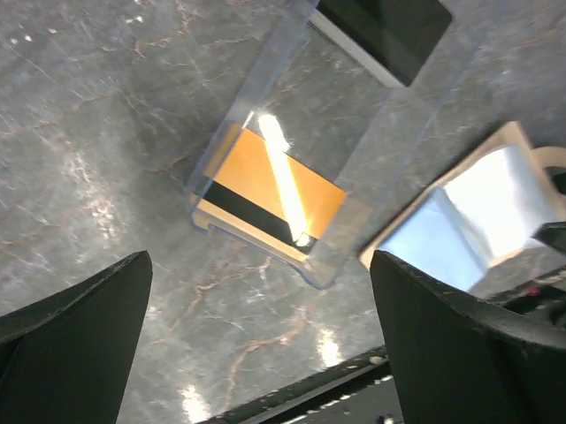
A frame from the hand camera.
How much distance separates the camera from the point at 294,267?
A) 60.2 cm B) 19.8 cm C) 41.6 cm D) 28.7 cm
D)
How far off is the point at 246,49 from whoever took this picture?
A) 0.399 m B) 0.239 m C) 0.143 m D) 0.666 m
B)
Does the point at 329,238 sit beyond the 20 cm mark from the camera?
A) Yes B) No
A)
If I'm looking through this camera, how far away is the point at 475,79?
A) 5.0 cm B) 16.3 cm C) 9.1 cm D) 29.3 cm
D)
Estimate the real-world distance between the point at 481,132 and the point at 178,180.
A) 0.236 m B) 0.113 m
A)
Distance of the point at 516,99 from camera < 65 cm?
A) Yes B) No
A)
